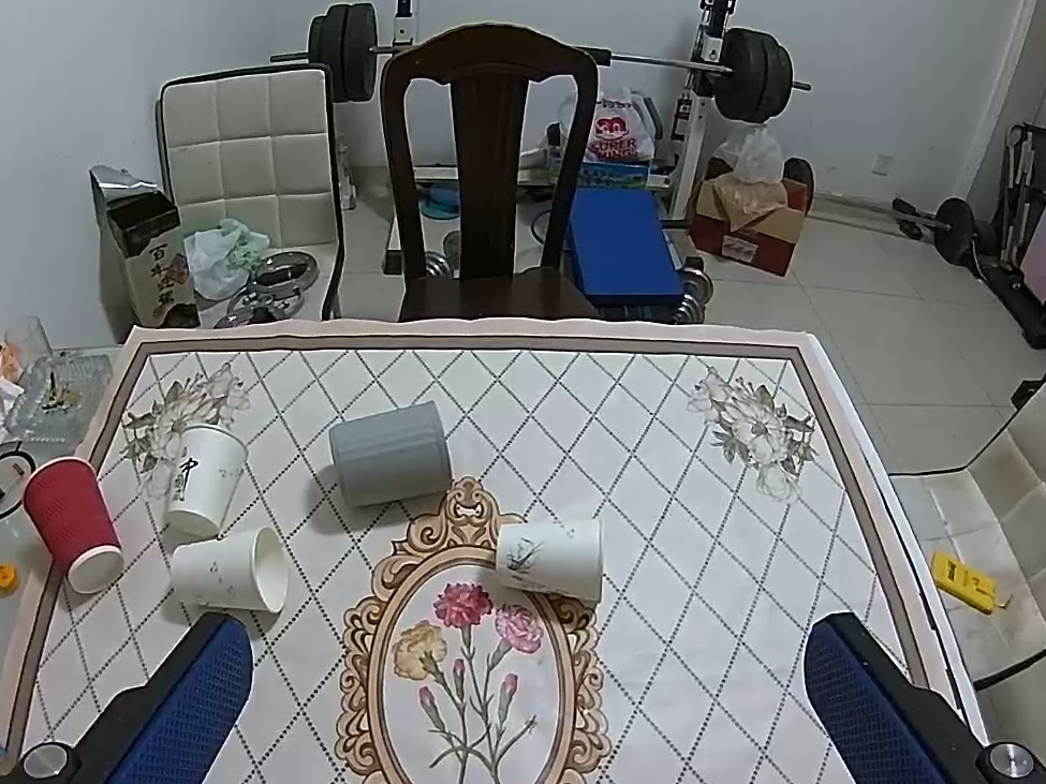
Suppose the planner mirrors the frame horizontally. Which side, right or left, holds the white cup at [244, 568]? right
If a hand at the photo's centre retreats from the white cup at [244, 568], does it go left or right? right
